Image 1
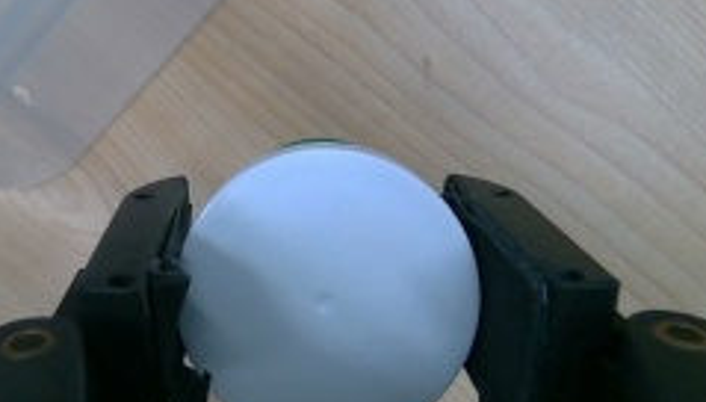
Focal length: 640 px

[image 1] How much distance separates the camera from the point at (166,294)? 7.4 cm
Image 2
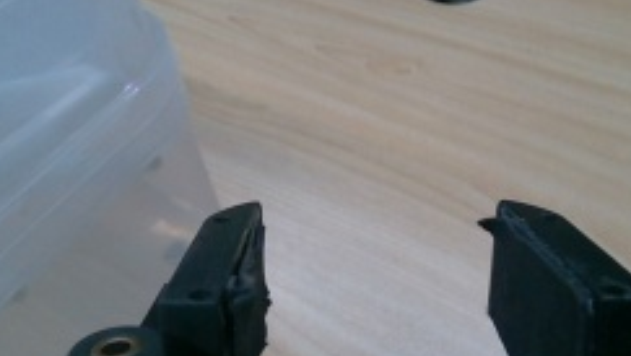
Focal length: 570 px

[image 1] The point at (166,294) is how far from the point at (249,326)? 1.2 cm
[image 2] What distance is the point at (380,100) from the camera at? 32.7 cm
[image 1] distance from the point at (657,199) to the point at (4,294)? 20.1 cm
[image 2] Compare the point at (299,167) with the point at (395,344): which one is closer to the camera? The point at (395,344)
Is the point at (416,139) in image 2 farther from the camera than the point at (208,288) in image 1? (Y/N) Y
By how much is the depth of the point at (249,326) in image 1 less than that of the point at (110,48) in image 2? 9.1 cm
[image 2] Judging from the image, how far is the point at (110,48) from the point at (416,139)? 17.6 cm
